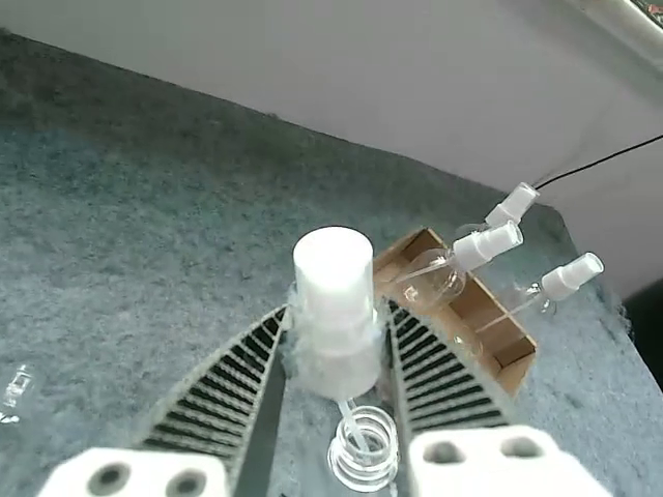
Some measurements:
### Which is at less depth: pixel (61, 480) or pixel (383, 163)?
Pixel (61, 480).

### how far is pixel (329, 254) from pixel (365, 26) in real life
17.9 inches.

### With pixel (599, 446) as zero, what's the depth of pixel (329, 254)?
-14.1 inches.

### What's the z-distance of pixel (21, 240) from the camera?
12.1 inches.

